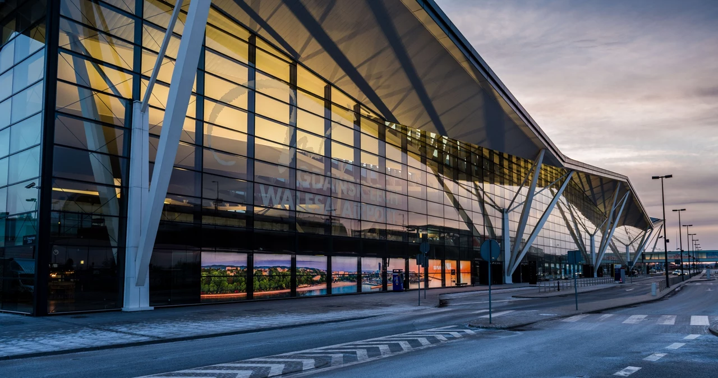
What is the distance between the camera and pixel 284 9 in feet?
95.1

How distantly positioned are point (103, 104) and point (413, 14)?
588 inches

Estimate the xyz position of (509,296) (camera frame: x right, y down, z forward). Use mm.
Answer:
(9600, 6847, 36531)

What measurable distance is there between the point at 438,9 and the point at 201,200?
15090 millimetres

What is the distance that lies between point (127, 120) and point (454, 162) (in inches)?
1344

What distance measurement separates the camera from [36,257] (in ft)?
71.5

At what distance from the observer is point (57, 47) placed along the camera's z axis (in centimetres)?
2272

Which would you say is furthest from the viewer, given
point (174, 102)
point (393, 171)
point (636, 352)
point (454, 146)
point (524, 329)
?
point (454, 146)

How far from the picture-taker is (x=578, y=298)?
33.8 m

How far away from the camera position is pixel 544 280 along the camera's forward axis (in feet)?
232

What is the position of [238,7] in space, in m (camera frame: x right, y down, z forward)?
(-6.12, -9.24, 29.17)

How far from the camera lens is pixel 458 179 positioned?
176ft

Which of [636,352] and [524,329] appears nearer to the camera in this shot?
[636,352]

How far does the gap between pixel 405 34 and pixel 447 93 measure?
8.26 metres

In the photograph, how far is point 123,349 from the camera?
1377cm

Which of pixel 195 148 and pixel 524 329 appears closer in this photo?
pixel 524 329

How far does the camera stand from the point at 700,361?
1138 centimetres

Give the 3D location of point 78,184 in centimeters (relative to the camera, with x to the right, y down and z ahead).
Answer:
(-1130, -17, 2311)

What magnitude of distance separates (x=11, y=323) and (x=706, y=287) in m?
53.9

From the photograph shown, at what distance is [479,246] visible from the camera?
5631 centimetres

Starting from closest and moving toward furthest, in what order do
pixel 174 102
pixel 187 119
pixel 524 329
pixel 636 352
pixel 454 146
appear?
pixel 636 352, pixel 524 329, pixel 174 102, pixel 187 119, pixel 454 146

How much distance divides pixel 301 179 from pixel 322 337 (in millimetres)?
19931

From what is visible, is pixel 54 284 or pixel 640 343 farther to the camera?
pixel 54 284
